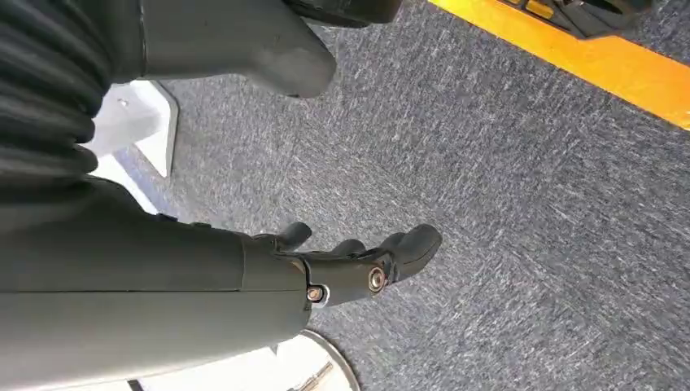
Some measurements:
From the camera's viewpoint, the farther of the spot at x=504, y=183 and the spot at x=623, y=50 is the spot at x=504, y=183.
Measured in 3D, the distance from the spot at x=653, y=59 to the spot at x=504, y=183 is 226mm.
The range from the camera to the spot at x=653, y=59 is 400mm.
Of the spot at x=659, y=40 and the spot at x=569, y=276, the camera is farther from the spot at x=569, y=276.
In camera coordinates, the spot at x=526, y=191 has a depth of 529mm.
